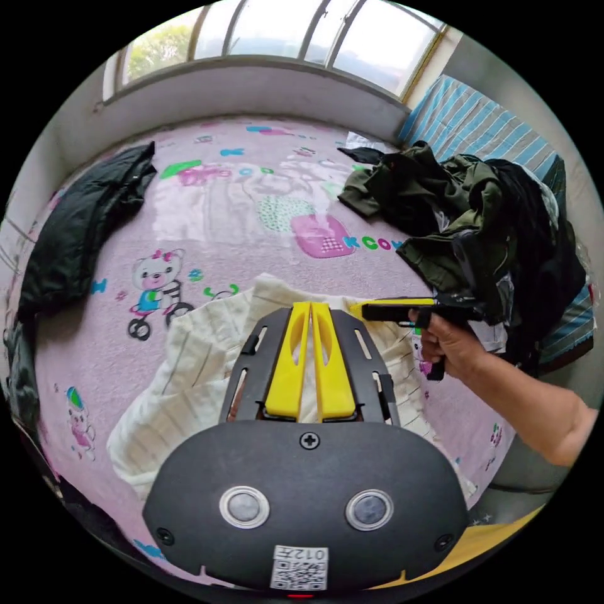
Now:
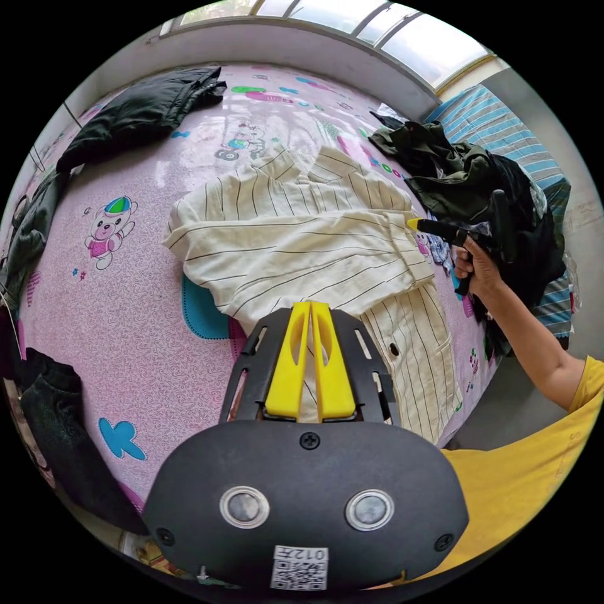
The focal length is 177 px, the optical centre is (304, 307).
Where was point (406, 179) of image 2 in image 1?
[398, 248]
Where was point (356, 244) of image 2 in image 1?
hidden
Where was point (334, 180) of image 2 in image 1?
hidden
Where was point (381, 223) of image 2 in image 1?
hidden
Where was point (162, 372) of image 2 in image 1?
out of view
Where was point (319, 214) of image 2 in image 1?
hidden
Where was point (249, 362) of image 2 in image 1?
on the gripper
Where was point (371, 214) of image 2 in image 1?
hidden
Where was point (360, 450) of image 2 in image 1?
on the gripper
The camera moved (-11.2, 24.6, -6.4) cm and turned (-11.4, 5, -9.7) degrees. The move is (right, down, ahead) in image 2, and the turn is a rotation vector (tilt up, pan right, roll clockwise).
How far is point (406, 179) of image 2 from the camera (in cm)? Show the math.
Same point in image 1: (398, 248)
Lens distortion: too large to triangulate
Depth ~ 42.8 cm
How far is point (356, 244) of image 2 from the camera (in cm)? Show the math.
Same point in image 1: hidden, so can't triangulate
Depth ~ 27.5 cm
